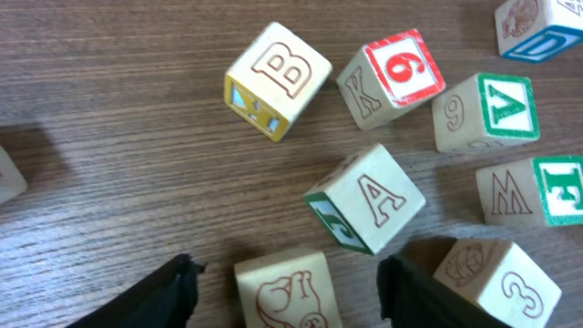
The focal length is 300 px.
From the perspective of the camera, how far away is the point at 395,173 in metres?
0.11

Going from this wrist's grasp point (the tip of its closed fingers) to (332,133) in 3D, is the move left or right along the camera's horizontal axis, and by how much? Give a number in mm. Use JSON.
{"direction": "right", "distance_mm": 20}

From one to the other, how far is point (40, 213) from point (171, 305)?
73mm

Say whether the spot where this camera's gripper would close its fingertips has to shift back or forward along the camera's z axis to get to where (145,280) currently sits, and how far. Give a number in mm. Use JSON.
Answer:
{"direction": "back", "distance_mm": 22}

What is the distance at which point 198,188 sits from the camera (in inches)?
4.92

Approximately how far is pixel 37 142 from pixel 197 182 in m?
0.06

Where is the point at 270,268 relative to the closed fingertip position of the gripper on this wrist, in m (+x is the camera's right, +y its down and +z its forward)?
(-0.006, 0.000, 0.001)

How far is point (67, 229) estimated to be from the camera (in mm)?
112

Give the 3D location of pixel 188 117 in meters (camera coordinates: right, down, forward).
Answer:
(-0.046, -0.021, 0.130)

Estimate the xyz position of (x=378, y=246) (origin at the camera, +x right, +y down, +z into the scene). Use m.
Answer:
(0.030, 0.029, 0.104)

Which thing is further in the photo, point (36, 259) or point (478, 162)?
point (478, 162)

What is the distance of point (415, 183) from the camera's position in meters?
0.15

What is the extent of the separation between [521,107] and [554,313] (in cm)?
11.0

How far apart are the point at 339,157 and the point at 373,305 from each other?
2.70 inches

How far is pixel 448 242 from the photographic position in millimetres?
144

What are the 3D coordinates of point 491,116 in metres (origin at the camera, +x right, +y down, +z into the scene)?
(0.085, -0.021, 0.125)

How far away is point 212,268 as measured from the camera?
0.12 meters

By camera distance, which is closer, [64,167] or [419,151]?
[64,167]

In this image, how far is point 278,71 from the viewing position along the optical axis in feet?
0.35

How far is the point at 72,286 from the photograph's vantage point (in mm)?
108

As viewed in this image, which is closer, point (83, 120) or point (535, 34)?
point (83, 120)

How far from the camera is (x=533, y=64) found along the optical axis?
186mm

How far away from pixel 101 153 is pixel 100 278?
0.160ft

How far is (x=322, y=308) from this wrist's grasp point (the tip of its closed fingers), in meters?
0.02

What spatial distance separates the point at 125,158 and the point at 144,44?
5.3cm
